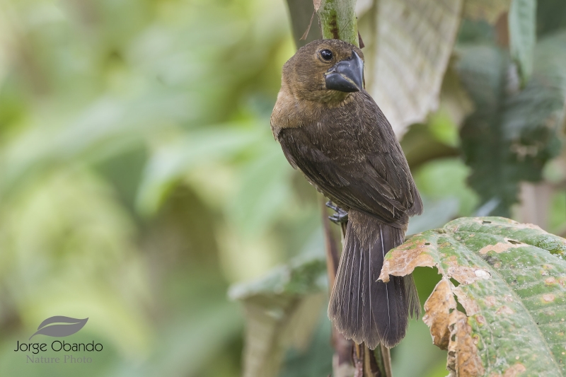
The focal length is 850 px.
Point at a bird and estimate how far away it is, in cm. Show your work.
Position in the image: (351, 182)
Edge pixels: (315, 42), (393, 345)
Size in pixels = sqrt((393 - 315)**2 + (345 - 42)**2) = 313 px
True size ~ 11.5 cm
Distance from the camera = focal length * true size / size in pixels = 850 * 11.5 / 313 = 31.2 cm
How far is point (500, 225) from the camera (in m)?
0.273
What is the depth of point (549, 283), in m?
0.258
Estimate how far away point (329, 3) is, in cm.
26.1
